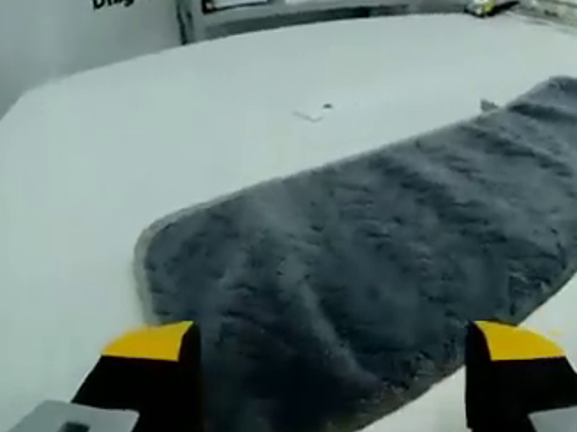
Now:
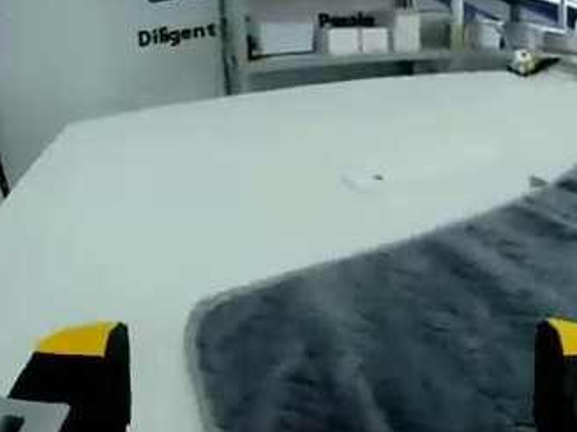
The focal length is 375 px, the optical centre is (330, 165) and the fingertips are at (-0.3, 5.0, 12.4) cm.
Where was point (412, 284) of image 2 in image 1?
[358, 197]
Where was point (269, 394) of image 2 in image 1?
[212, 305]
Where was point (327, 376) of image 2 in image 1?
[270, 284]
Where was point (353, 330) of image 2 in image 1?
[299, 241]
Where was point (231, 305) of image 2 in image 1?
[178, 225]
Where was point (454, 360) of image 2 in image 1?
[403, 267]
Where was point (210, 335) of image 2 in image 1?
[159, 257]
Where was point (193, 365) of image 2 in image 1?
[141, 287]
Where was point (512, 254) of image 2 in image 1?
[461, 168]
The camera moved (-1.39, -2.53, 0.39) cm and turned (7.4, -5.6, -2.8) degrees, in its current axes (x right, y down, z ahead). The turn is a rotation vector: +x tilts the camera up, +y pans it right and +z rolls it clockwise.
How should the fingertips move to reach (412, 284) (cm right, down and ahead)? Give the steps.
Same point in image 1: (358, 197)
Lens distortion: too large to triangulate
Depth by eye ≈ 23.6 cm
Right of the camera ≈ 5.4 cm
Down from the camera ≈ 7.9 cm
Offset = (right, down, depth) − fingertips = (5.4, 7.9, 23.6) − (-0.3, 5.0, 12.4) = (5.7, 2.9, 11.2) cm
Between the fingers? no
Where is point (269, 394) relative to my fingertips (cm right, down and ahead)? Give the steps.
Same point in image 1: (212, 305)
Lens distortion: too large to triangulate
Depth by eye ≈ 15.8 cm
Right of the camera ≈ -3.0 cm
Down from the camera ≈ 11.3 cm
Offset = (right, down, depth) − fingertips = (-3.0, 11.3, 15.8) − (-0.3, 5.0, 12.4) = (-2.7, 6.3, 3.4) cm
Between the fingers? no
